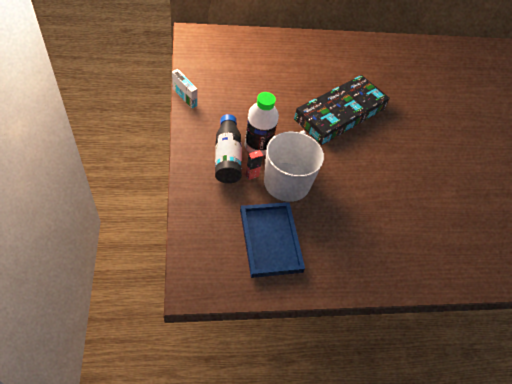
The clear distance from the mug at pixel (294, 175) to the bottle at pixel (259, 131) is 2.3 cm.
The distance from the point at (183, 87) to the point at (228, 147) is 17.5 cm.
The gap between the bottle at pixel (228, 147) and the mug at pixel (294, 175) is 3.9 cm.
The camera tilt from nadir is 36 deg.
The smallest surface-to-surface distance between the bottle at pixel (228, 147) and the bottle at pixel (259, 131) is 0.8 cm.
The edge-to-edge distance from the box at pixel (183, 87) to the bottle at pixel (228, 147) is 7.0 cm.
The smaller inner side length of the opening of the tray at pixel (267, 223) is 7.0 cm.
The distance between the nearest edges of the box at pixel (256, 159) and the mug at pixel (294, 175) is 0.5 cm.
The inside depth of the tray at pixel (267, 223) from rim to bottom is 0.9 cm.
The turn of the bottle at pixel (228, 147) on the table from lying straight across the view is 88 deg.
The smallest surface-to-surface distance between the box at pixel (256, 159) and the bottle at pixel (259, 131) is 3.8 cm.
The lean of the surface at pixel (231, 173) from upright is 1 deg.
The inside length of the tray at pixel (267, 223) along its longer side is 10.9 cm.
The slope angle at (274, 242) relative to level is 0 deg.
